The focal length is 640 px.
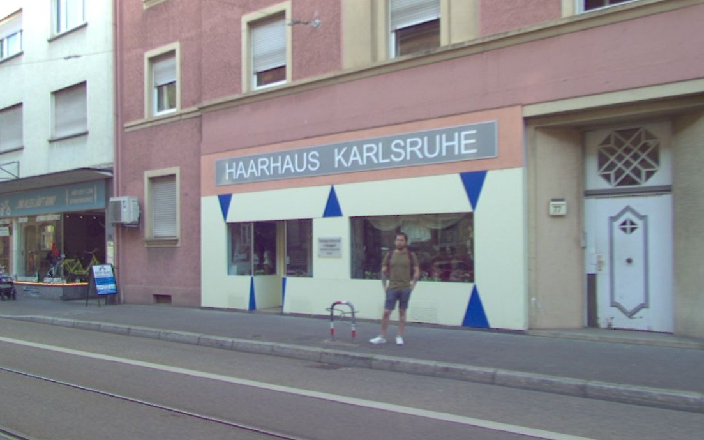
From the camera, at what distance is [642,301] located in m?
10.7

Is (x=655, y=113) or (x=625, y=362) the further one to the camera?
(x=655, y=113)

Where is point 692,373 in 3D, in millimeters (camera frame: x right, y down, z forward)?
(3966, 1766, 7977)

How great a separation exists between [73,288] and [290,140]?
1012 cm

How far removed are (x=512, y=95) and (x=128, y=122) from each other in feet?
36.3

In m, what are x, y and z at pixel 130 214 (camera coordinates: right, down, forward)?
(-5.98, -0.14, 16.64)

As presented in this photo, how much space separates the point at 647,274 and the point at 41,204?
17548mm

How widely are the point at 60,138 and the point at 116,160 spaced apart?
347 cm

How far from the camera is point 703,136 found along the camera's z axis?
32.6 ft

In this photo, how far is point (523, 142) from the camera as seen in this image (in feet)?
36.1

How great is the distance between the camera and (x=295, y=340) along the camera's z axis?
10.7 metres

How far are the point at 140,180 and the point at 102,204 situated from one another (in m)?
1.70

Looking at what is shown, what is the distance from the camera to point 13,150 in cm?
2144

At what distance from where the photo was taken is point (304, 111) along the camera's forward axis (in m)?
13.7

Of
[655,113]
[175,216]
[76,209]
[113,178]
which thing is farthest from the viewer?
[76,209]

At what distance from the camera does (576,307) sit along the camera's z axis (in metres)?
11.0

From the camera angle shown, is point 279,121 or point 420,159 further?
point 279,121

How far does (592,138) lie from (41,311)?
1475cm

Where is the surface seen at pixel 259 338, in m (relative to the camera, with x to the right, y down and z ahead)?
(-1.62, 2.00, 10.84)

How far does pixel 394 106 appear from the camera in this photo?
1244 centimetres

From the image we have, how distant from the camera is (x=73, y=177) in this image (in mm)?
17587

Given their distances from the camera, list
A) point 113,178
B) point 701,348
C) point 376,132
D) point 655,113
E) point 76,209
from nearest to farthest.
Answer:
point 701,348, point 655,113, point 376,132, point 113,178, point 76,209

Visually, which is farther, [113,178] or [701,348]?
[113,178]
